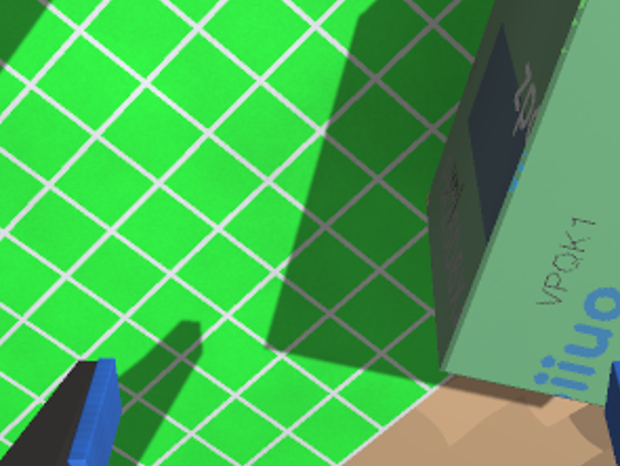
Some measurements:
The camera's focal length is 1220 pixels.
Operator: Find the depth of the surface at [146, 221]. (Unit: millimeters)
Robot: Approximately 284 mm.
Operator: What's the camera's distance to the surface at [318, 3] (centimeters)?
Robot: Approximately 25.4 cm.
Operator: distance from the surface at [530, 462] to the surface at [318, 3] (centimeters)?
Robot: Approximately 13.9 cm.
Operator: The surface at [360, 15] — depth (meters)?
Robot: Approximately 0.255 m.
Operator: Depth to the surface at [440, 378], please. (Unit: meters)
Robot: Approximately 0.305 m.
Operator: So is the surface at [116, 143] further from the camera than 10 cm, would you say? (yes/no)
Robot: Yes.
